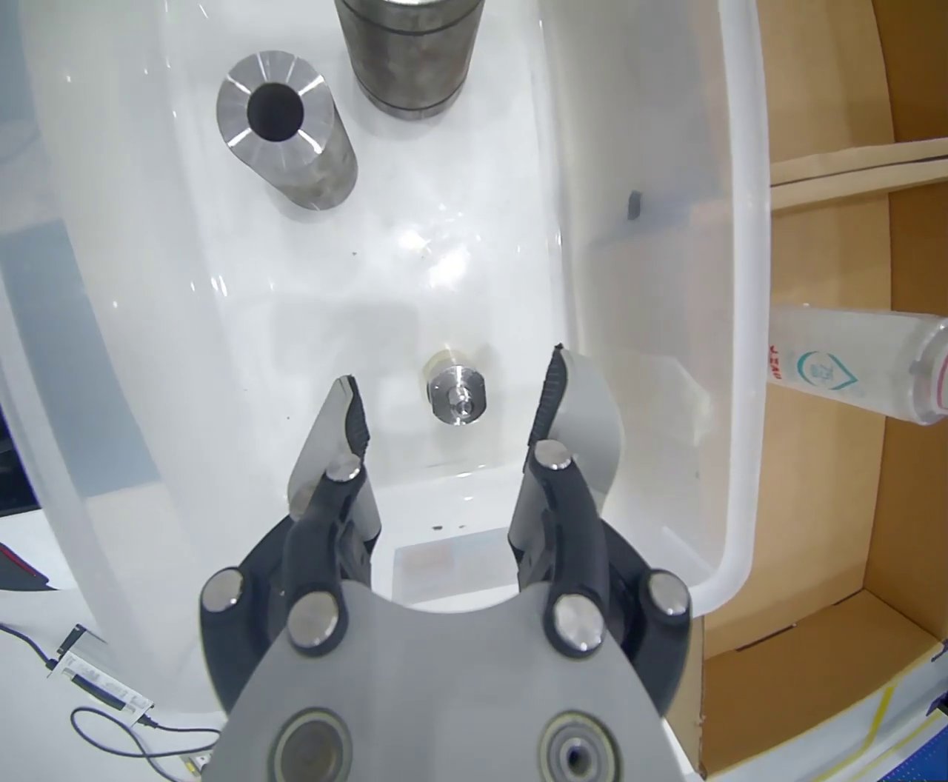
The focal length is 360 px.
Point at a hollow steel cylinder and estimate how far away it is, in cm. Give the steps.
Position in the image: (289, 134)
Edge pixels: (234, 154), (337, 112)
Apparent size = sqrt((337 - 234)^2 + (154 - 112)^2) = 111 px
Physical size ≈ 3.6 cm
Depth = focal length * physical size / apparent size = 360 * 3.6 / 111 = 11.7 cm
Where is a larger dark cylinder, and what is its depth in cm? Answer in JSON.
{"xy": [411, 52], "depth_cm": 11.2}
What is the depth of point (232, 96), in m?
0.108
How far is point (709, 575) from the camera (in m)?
0.115
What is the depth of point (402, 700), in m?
0.048
